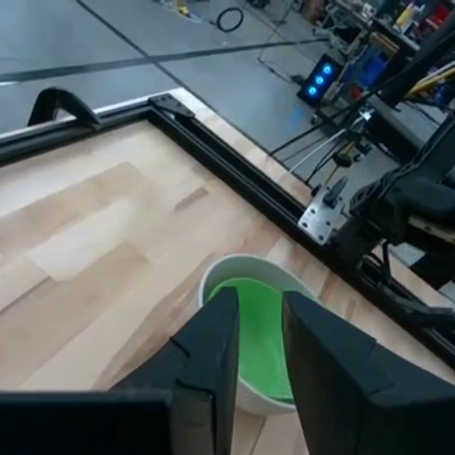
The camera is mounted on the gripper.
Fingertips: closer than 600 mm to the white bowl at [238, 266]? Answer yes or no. Yes
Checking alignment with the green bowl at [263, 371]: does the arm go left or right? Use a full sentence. With the gripper as reference, the green bowl at [263, 371] sits to the right.
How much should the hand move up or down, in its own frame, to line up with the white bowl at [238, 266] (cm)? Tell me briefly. Go 11.2 cm down.
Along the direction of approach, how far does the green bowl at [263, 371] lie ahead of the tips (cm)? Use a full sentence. The forward offset of the green bowl at [263, 371] from the gripper's fingertips along the approach axis is 23.4 cm.
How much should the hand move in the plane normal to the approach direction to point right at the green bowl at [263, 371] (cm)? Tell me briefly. Move the gripper 2.8 cm right and 20.5 cm down.
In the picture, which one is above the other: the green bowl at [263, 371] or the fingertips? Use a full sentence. The fingertips appear above the green bowl at [263, 371] in the picture.
